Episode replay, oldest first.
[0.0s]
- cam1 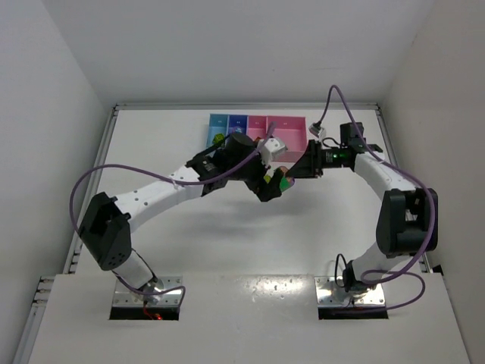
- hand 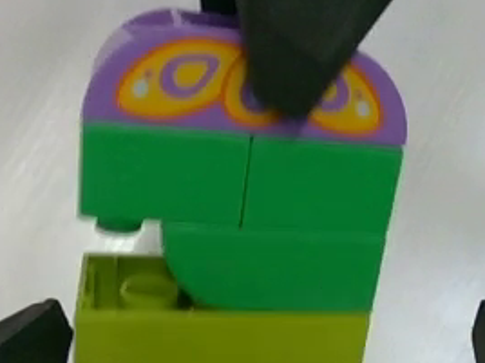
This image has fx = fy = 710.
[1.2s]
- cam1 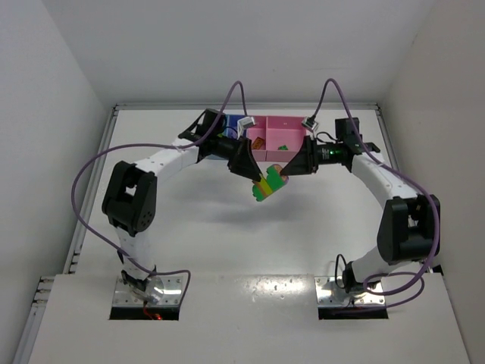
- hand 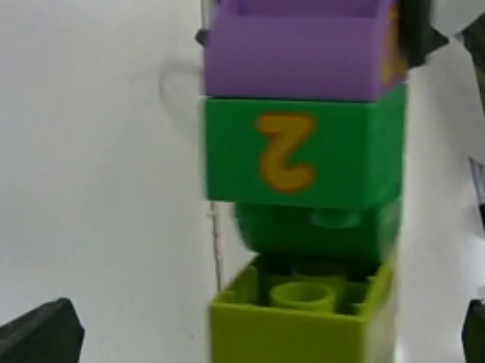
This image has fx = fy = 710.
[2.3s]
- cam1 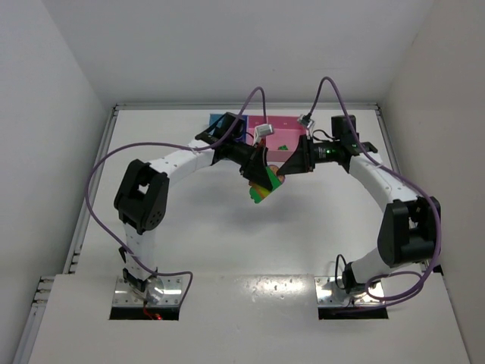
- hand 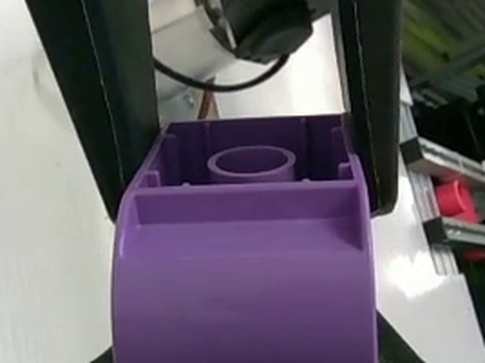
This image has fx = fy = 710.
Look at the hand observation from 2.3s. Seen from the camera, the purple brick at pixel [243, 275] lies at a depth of 3.4 inches.
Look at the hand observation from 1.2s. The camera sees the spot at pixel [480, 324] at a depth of 5.2 inches.
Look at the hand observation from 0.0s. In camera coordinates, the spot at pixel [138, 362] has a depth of 5.7 inches.
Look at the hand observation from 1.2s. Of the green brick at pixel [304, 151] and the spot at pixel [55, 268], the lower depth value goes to the green brick at pixel [304, 151].
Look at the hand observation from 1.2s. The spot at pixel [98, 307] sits 15.2 inches from the camera.
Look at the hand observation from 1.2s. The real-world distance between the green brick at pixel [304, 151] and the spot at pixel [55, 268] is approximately 10.7 inches.
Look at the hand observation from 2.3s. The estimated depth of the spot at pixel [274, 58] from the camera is 17.6 inches.
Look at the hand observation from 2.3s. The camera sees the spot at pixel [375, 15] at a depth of 3.7 inches.
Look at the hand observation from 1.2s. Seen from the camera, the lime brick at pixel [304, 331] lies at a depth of 5.2 inches.
